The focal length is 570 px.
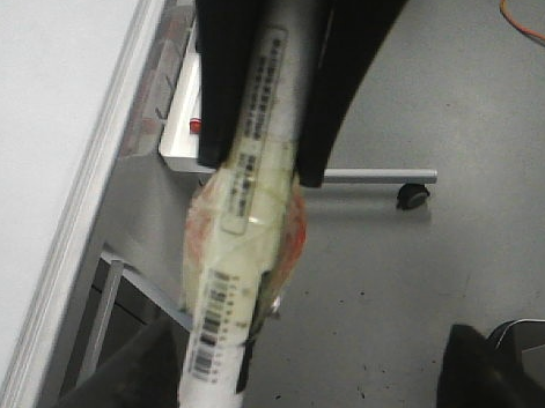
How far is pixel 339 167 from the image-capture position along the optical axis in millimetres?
1276

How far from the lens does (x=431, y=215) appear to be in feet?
3.845

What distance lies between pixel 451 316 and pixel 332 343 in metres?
0.232

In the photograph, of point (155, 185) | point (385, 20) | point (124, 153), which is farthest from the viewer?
point (155, 185)

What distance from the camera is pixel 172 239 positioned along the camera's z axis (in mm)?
550

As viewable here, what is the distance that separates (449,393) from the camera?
106 millimetres

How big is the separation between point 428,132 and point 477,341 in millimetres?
1223

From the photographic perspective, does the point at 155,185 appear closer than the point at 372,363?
Yes

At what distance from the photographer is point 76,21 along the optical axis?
1.232 feet

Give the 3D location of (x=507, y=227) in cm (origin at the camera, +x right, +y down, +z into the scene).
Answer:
(47.3, 4.7, 112.6)

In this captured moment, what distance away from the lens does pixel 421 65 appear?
4.475 ft

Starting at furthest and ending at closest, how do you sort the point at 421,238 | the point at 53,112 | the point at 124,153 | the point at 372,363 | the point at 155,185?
the point at 421,238 → the point at 372,363 → the point at 155,185 → the point at 124,153 → the point at 53,112

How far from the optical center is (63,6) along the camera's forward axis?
14.59 inches

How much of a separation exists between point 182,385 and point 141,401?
0.032 metres

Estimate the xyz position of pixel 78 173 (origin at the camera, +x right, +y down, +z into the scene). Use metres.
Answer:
(-0.116, -0.018, 0.351)

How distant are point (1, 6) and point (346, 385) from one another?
2.899 feet

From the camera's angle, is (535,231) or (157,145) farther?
(535,231)

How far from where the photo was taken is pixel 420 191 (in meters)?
1.162

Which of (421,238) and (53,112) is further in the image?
(421,238)

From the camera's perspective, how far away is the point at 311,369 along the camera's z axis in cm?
107.3

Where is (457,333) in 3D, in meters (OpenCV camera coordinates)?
(0.036, 0.025, 0.109)

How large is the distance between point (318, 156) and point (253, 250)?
23 mm

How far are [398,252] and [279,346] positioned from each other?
0.303 meters
